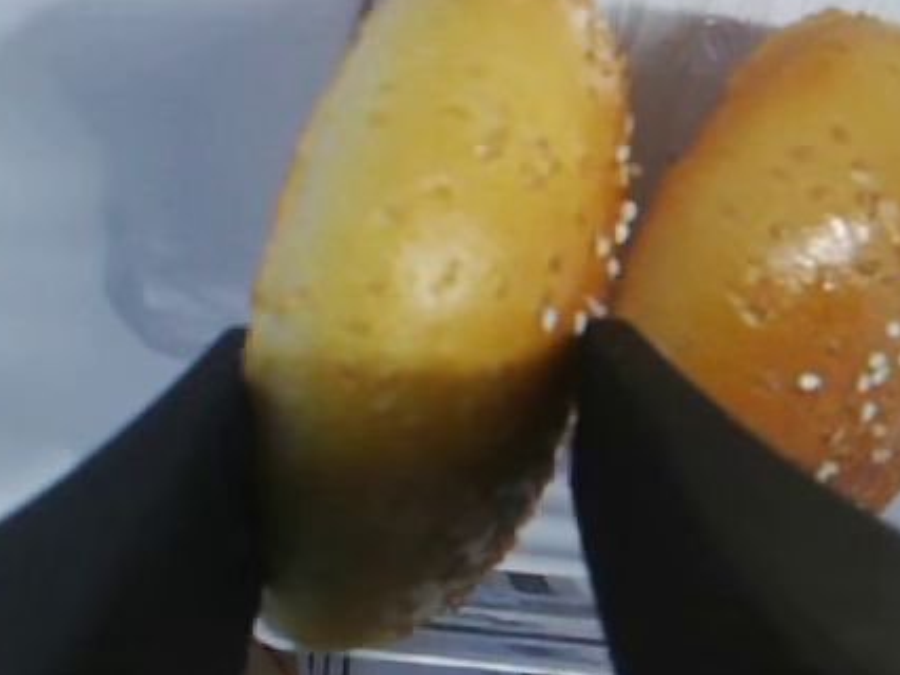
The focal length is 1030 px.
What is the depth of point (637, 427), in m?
0.093
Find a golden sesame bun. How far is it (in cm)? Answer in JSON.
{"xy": [445, 184], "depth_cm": 9.7}
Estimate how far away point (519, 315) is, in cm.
10.2
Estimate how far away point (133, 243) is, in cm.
18.4
